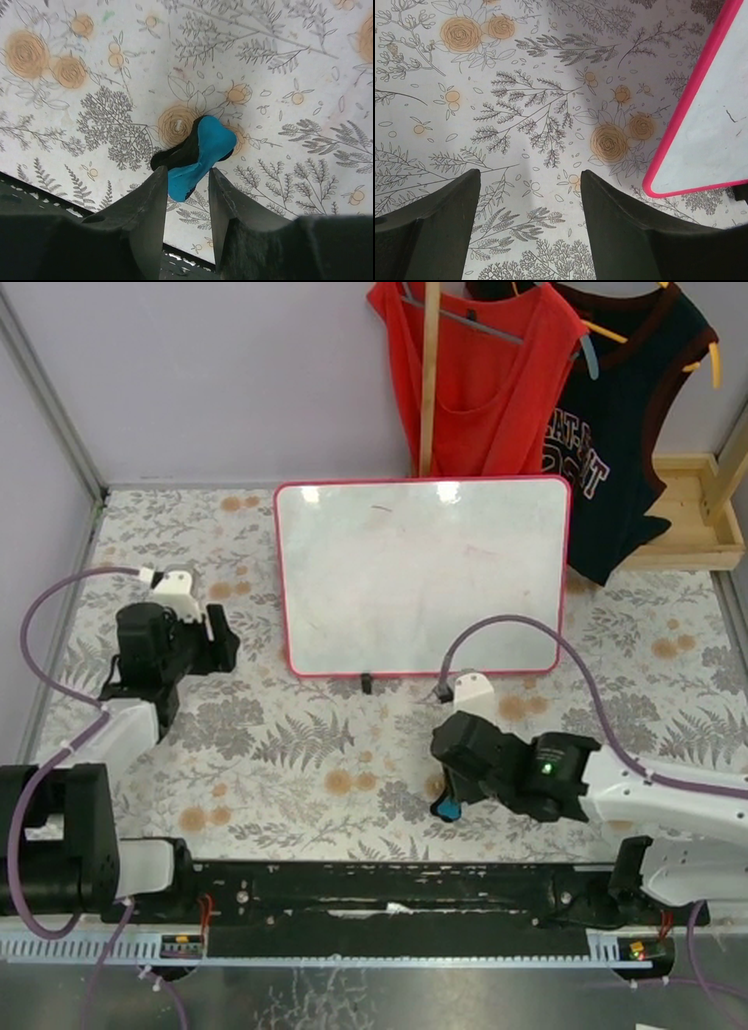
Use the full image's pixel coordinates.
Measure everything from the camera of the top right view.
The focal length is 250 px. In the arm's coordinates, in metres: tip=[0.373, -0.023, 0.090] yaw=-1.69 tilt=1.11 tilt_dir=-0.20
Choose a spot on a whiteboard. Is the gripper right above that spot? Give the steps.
Whiteboard: pixel (729, 111)
Spot straight below the gripper: (517, 184)
Offset right in the picture ~ 0.133 m
Offset up in the picture ~ 0.044 m
Picture right, in the arm's axes = (cos(yaw), sin(yaw)) = (cos(-1.69), sin(-1.69)) = (-0.119, -0.993)
Picture up, in the arm's axes = (-sin(yaw), cos(yaw)) = (0.993, -0.119)
Move = offset right * picture right + offset up * picture up = 0.133 * (-0.119, -0.993) + 0.044 * (0.993, -0.119) = (0.028, -0.137) m
Goal = tip + move = (0.373, -0.023) + (0.028, -0.137) = (0.401, -0.160) m
Distance to move = sqrt(0.028**2 + (-0.137)**2) = 0.140 m
Lined up (within 0.02 m)? 0.140 >= 0.02, so no
